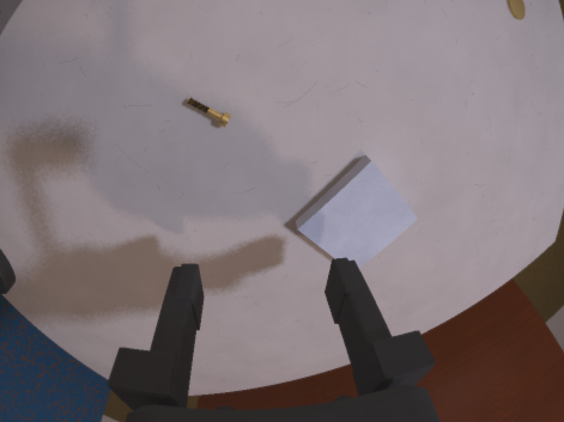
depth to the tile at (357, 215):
162 mm.
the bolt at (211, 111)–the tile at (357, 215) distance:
105 mm.
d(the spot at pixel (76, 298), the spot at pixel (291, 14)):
302 mm.
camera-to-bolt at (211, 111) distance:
125 mm.
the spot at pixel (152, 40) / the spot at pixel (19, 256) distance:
252 mm.
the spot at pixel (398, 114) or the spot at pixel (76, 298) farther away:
The spot at pixel (76, 298).
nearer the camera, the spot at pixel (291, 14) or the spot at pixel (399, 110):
The spot at pixel (291, 14).
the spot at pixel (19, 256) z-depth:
170 mm.
